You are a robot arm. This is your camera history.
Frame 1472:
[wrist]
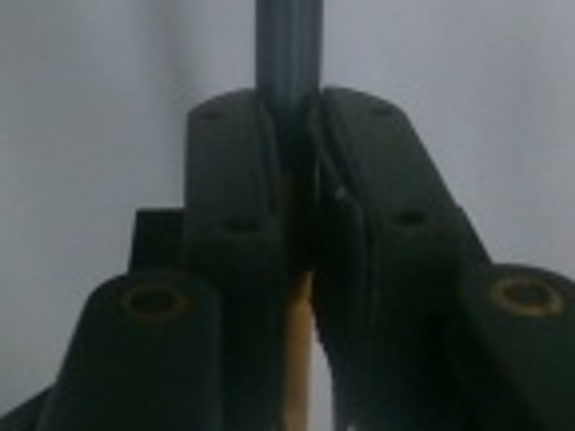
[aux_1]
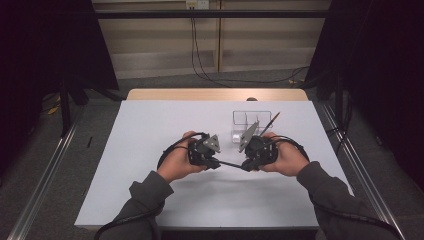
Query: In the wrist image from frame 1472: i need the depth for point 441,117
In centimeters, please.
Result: 17.6
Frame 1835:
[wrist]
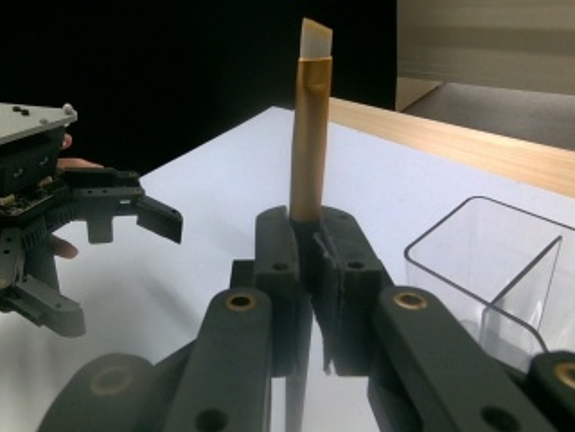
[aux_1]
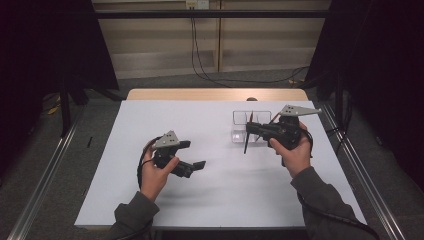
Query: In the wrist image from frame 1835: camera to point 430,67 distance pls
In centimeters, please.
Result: 161.7
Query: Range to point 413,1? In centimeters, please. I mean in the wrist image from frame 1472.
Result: 17.4
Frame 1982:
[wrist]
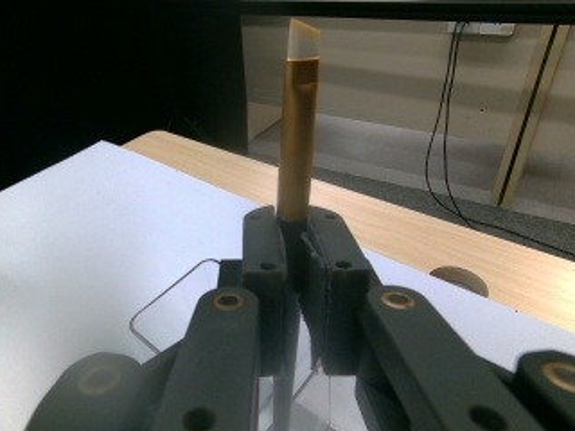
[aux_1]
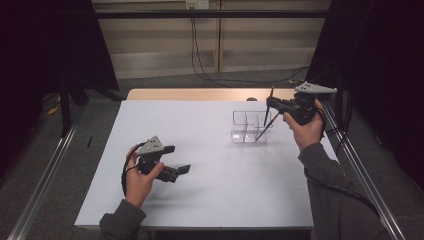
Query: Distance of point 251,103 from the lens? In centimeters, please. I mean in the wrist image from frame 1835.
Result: 103.1
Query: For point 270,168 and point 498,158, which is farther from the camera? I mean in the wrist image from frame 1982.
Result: point 498,158
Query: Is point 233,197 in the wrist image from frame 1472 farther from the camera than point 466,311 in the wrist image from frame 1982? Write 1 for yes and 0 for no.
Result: 0
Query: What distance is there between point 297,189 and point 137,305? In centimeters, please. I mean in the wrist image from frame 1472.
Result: 3.0
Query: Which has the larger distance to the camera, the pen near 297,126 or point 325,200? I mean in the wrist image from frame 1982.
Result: point 325,200
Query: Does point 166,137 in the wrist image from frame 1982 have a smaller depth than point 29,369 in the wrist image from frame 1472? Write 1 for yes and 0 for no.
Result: 0
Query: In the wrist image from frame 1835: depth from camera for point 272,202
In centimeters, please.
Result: 42.9
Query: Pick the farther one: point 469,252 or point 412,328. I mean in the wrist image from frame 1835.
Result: point 469,252
